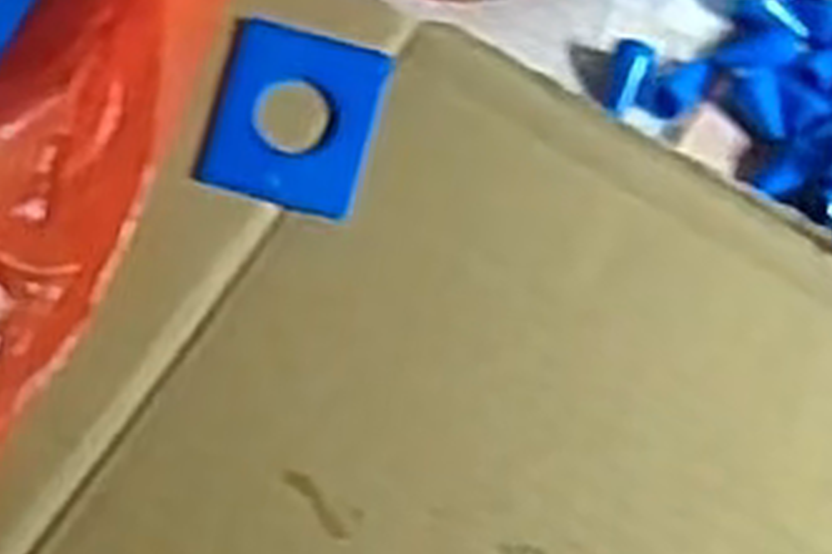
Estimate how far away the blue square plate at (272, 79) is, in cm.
38.3
